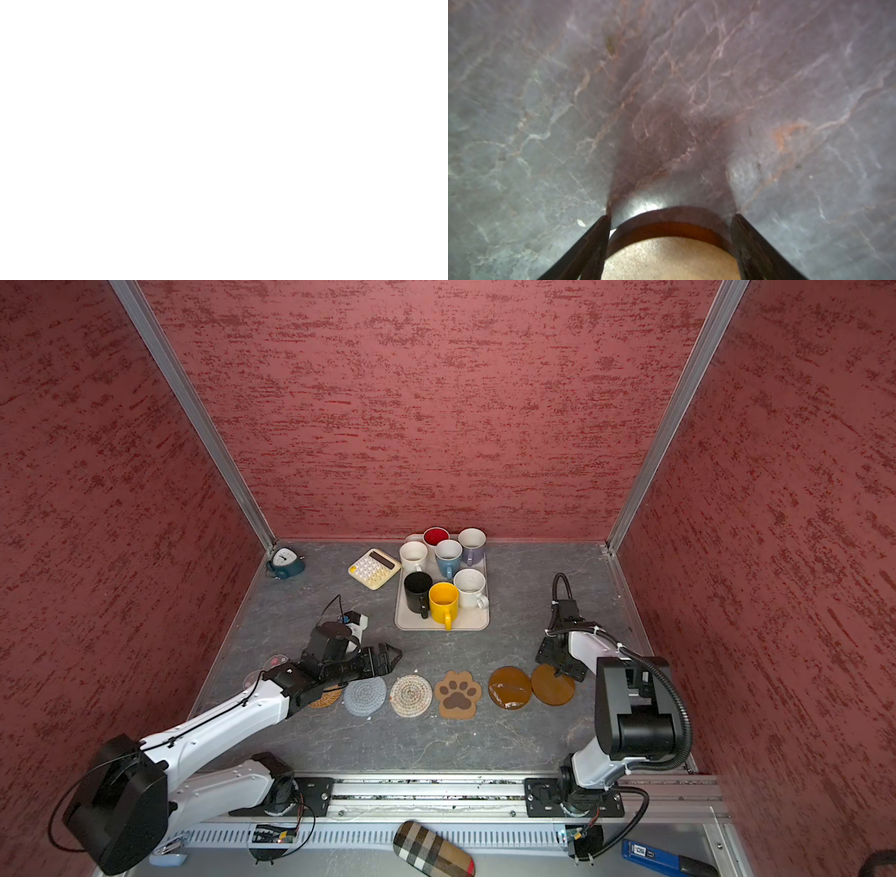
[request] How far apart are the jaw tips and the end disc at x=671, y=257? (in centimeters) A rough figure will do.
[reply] 2
